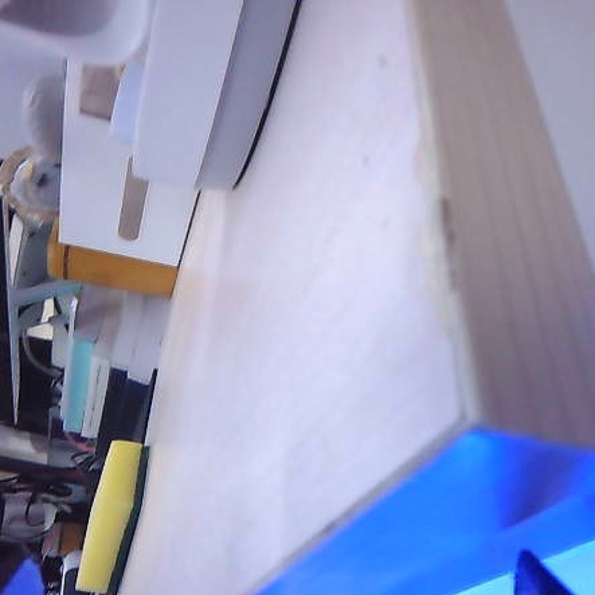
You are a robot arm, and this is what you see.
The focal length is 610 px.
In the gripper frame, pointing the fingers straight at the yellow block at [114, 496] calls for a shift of 158 mm to the left and 272 mm down.
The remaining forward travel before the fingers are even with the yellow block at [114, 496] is 258 mm.
